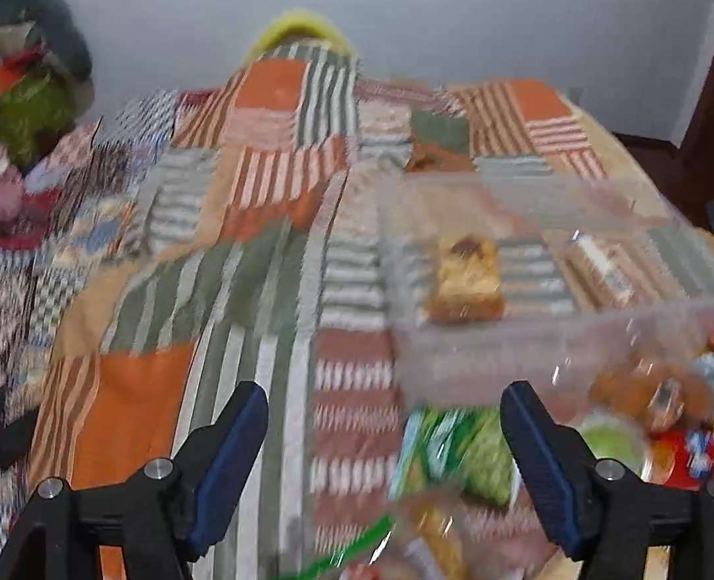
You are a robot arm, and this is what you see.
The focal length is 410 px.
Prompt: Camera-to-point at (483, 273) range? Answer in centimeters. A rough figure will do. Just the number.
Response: 27

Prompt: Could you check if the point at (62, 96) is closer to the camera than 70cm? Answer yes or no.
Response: No

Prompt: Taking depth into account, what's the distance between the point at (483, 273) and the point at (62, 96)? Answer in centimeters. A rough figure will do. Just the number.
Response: 172

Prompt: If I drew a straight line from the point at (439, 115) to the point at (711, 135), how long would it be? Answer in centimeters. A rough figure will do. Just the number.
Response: 199

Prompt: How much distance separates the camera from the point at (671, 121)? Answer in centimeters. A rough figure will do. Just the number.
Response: 169

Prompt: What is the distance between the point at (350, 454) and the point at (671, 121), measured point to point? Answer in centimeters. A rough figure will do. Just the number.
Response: 257

